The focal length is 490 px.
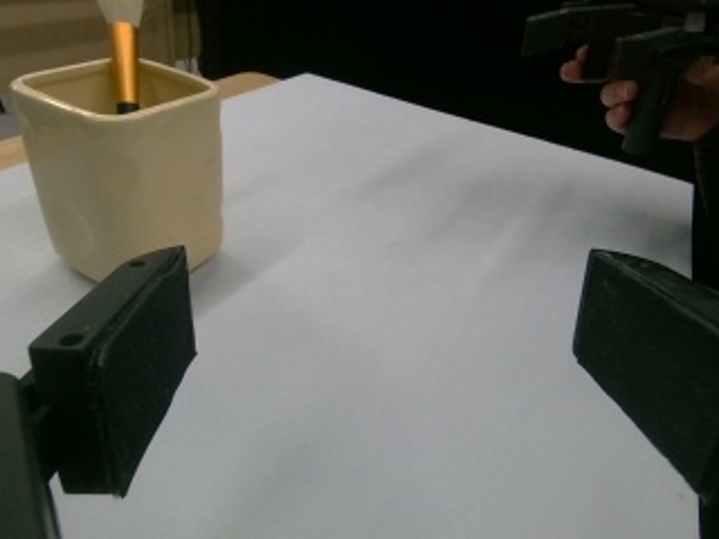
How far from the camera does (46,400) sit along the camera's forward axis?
6.3cm

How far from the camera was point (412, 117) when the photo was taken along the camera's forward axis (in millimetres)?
589

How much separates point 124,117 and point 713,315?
0.23m

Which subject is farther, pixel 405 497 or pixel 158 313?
pixel 405 497

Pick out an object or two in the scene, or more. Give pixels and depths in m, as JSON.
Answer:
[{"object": "cup", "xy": [122, 165], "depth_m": 0.226}, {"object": "brush handle", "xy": [126, 68], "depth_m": 0.274}]

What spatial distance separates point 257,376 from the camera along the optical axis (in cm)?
25.1

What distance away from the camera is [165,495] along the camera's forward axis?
0.20 m

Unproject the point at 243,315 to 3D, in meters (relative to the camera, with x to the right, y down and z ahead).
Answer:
(-0.069, 0.027, 0.286)

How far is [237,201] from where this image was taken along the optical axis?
0.39 metres

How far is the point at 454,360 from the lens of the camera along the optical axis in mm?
281

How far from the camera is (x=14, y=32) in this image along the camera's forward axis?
4.500 feet

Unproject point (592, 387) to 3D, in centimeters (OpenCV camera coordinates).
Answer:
(13.0, 6.6, 28.0)

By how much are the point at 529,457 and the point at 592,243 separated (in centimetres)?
23.3

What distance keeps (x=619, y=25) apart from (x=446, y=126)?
24.8 centimetres

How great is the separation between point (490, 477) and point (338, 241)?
194 mm

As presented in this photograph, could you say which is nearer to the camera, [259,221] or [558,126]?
[259,221]

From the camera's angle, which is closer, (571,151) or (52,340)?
(52,340)

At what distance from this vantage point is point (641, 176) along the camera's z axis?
53.4 centimetres
